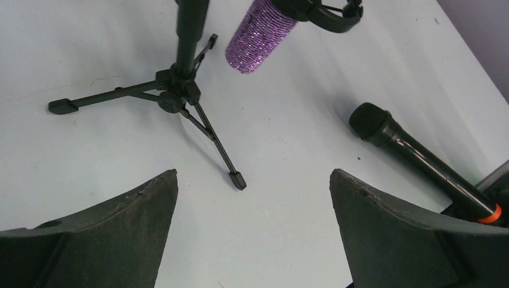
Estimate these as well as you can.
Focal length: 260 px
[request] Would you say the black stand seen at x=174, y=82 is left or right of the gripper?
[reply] left
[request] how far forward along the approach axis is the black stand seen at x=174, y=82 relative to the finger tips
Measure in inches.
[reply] ~4.2 inches
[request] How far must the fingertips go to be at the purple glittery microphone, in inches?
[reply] ~4.4 inches
